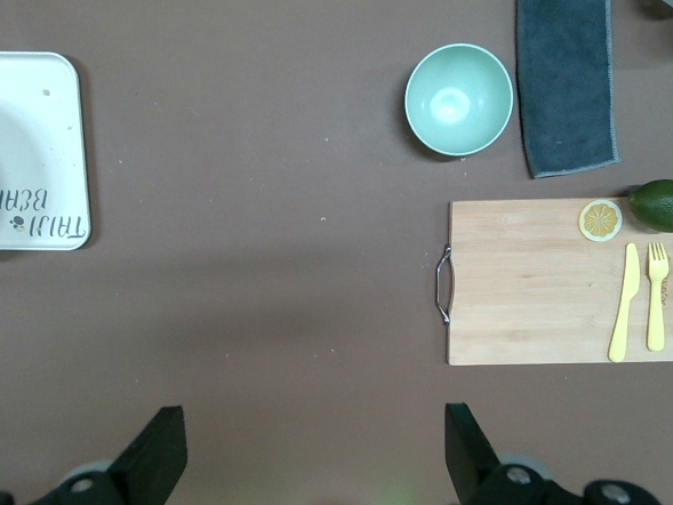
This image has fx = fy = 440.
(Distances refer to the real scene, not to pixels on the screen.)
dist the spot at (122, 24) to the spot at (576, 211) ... 0.66 meters
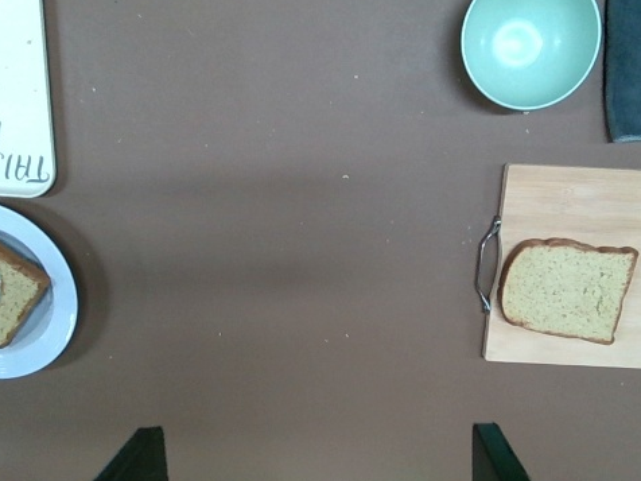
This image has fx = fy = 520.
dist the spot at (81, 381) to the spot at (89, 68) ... 0.39 meters
